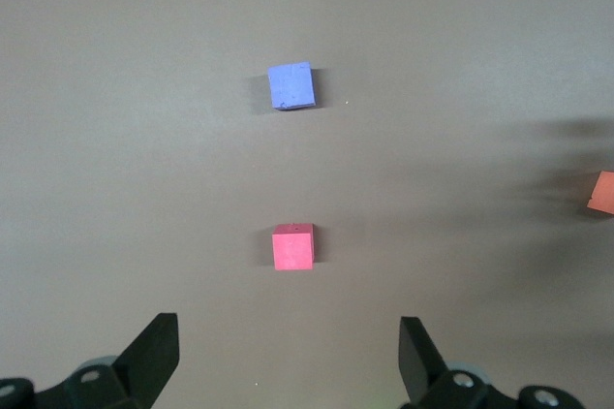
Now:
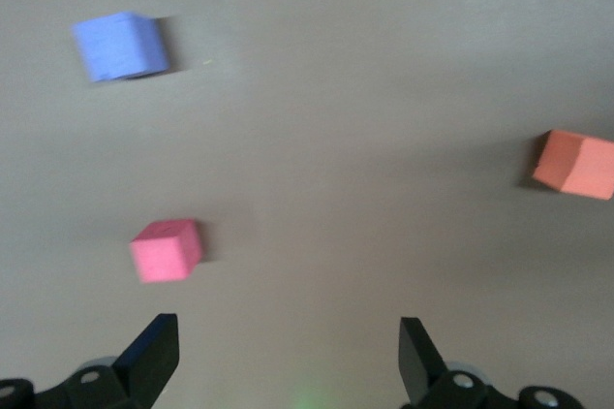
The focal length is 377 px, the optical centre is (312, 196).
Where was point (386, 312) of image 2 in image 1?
[462, 317]
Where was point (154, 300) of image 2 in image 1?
[265, 294]
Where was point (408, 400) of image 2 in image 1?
on the gripper
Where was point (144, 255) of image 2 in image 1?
[282, 246]
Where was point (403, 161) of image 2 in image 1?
[486, 188]
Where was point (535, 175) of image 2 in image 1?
[589, 206]
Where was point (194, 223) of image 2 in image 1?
[312, 227]
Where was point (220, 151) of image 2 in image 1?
[344, 170]
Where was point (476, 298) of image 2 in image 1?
[538, 309]
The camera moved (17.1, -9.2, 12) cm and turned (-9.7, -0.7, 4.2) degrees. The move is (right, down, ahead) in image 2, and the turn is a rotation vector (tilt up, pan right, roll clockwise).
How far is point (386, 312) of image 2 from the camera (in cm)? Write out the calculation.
Same point in image 1: (462, 317)
Lens distortion: small
Corrected for the turn = (462, 317) rotated by (9.7, 0.7, -4.2) degrees = (468, 239)
Shift in x = 468 − 386 = 82 px
Pixels from centre = 468 − 312 = 156 px
Depth = (focal length × move right − pixels from centre × move ahead) ÷ shift = (377 × 17.1 − 156 × 12) ÷ 82 = (6446.7 − 1872) ÷ 82 = 4574.7 ÷ 82 = 55.8 cm
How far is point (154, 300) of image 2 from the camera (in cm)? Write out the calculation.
Same point in image 1: (265, 294)
Lens distortion: small
Corrected for the turn = (265, 294) rotated by (9.7, 0.7, -4.2) degrees = (276, 231)
Shift in x = 276 − 154 = 122 px
Pixels from centre = 276 − 312 = -36 px
Depth = (focal length × move right − pixels from centre × move ahead) ÷ shift = (377 × 17.1 − (-36) × 12) ÷ 122 = (6446.7 − (-432)) ÷ 122 = 6878.7 ÷ 122 = 56.4 cm
